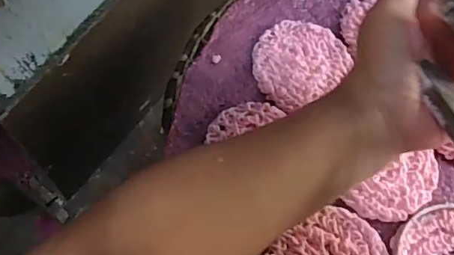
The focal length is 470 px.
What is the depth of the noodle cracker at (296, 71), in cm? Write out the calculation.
Opposite edges: (260, 91), (341, 40)
Actual size ~ 7.5 cm
Size in pixels = sqrt((341 - 260)**2 + (91 - 40)**2) = 96 px
Distance from the camera = focal length * actual size / size in pixels = 470 * 7.5 / 96 = 36.7 cm
